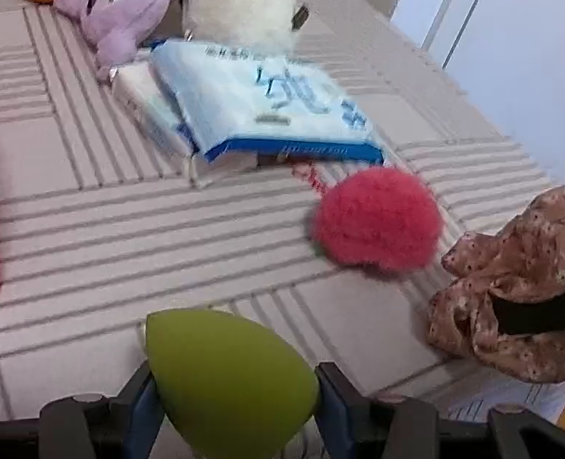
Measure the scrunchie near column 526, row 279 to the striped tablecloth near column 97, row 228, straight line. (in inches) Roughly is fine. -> 7 in
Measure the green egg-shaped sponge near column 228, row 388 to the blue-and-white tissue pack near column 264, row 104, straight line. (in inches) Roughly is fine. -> 7 in
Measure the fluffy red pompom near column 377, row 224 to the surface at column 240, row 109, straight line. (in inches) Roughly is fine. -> 3 in
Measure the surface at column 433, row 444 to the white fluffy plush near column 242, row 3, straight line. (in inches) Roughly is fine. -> 11 in
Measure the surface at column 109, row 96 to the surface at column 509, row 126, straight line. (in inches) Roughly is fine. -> 38 in
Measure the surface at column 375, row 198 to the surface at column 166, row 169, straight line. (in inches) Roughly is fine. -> 4 in
